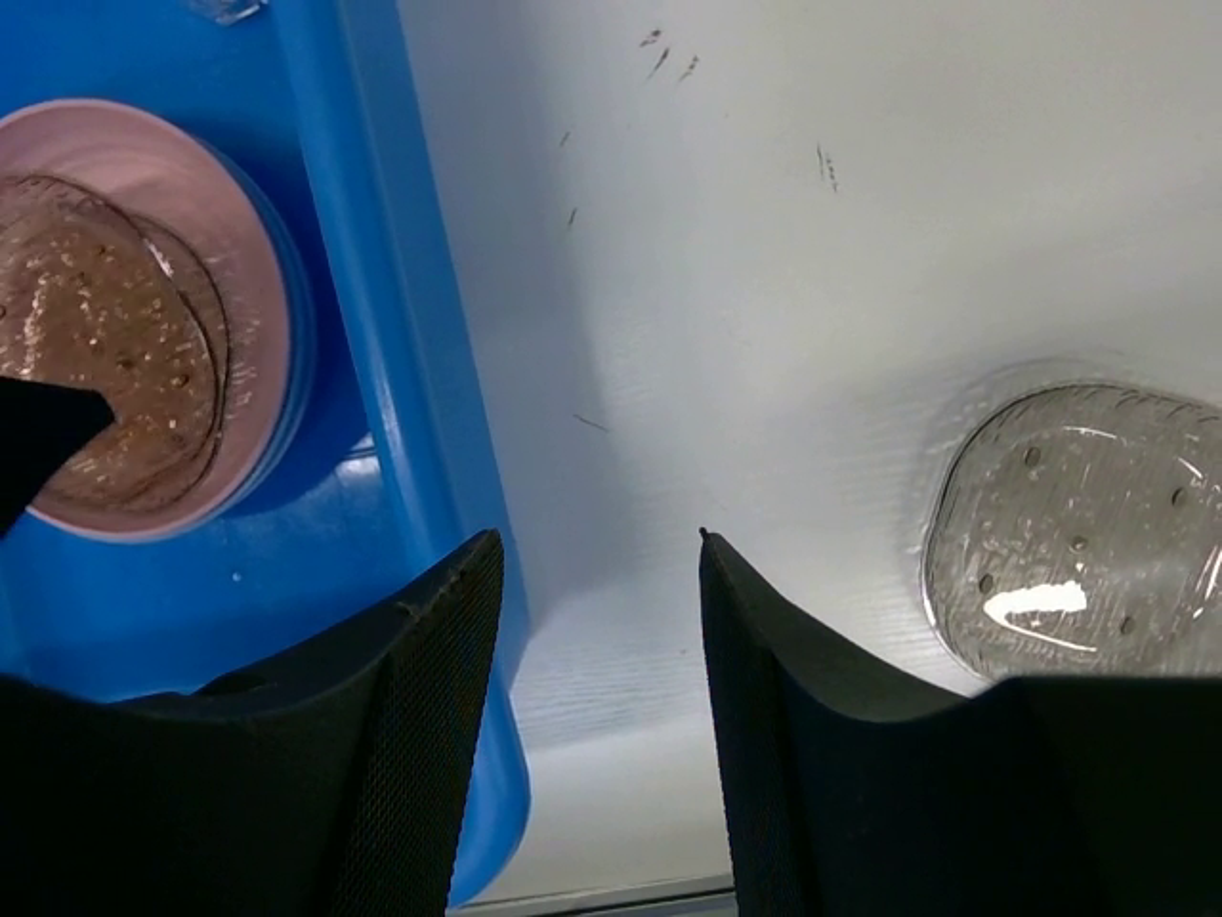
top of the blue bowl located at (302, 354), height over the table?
Approximately 39 mm.
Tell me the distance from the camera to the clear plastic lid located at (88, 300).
Approximately 358 mm.
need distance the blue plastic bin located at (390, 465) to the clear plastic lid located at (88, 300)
Approximately 241 mm.
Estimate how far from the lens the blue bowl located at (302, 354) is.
Approximately 341 mm.
